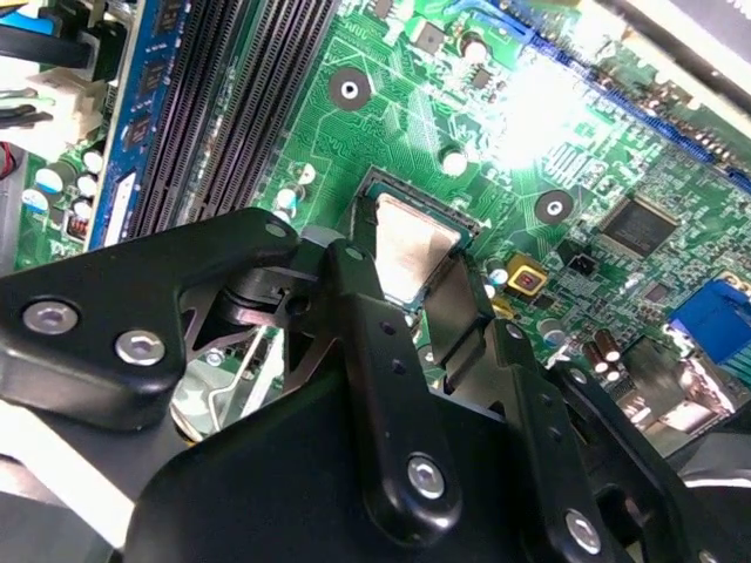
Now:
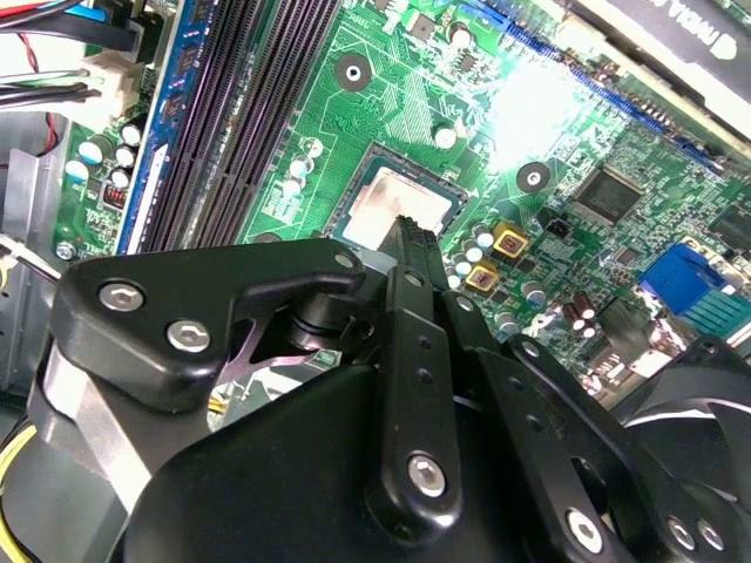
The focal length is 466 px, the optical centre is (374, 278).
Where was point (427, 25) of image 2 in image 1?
[435, 35]
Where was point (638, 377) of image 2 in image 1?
[668, 424]
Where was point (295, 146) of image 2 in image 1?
[283, 171]
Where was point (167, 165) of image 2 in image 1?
[137, 195]
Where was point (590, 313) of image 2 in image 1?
[615, 356]
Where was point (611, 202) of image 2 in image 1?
[642, 234]
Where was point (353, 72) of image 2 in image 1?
[349, 88]
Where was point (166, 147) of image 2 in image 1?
[133, 175]
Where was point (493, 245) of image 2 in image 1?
[507, 282]
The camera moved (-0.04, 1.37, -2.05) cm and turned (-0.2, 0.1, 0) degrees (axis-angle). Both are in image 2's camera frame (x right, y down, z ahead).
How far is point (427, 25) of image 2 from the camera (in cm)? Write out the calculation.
In image 1: (435, 35)
Lens distortion: small
Corrected for the turn = (435, 35) rotated by (0.2, -0.1, 0) degrees = (434, 33)
Shift in y = 33 - 25 = 8 px, too small to triangulate
Depth ~ 14.5 cm
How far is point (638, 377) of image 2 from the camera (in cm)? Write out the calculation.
In image 1: (668, 424)
Lens distortion: small
Corrected for the turn = (668, 424) rotated by (0.2, -0.1, 0) degrees = (667, 422)
Shift in y = 422 - 377 = 45 px
Pixels from centre = 422 - 278 = 144 px
Depth = (focal length * move down - pixels from centre * move ahead) / shift = (466 * 1.37 - 144 * (-2.05)) / 45 = (638.42 - (-295.2)) / 45 = 933.62 / 45 = 20.7 cm
